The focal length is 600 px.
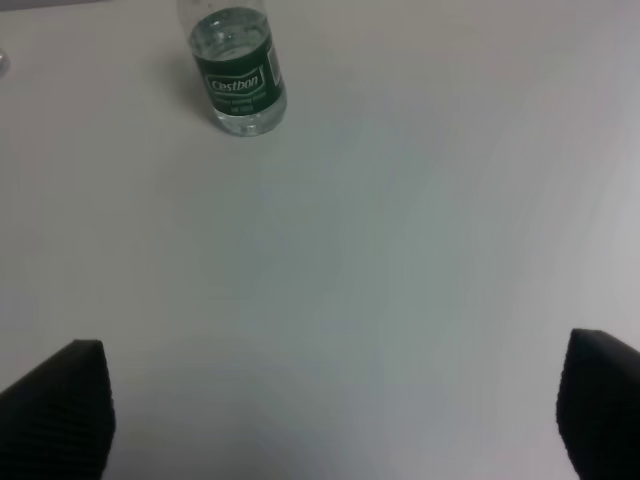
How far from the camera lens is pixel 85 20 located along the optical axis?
622 millimetres

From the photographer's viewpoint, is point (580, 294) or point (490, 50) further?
point (490, 50)

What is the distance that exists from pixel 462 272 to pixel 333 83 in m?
0.215

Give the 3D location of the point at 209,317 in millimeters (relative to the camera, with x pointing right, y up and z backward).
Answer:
(-71, -48, -392)

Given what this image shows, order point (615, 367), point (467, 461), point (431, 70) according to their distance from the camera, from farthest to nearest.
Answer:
point (431, 70) > point (467, 461) > point (615, 367)

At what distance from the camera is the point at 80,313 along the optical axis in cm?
40.8

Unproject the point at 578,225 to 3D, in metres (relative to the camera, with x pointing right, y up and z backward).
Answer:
(0.169, 0.012, -0.395)

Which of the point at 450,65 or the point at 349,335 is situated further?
the point at 450,65

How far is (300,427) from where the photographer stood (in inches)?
13.40

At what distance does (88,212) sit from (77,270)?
0.177 feet

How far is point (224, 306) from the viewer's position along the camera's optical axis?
0.395 meters

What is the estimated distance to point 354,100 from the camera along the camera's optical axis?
497 millimetres

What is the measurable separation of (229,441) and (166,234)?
0.165 meters

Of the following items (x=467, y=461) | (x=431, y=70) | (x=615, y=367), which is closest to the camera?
(x=615, y=367)

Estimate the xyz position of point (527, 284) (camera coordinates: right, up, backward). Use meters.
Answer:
(0.130, -0.025, -0.375)

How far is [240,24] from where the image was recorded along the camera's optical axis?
416mm

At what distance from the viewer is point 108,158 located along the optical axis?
495 millimetres

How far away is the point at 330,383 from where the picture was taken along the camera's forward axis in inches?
13.93

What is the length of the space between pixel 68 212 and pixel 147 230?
0.232 feet

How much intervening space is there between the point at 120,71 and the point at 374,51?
235mm

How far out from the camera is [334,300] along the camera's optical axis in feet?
1.269

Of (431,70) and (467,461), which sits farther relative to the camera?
(431,70)

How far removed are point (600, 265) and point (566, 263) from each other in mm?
19
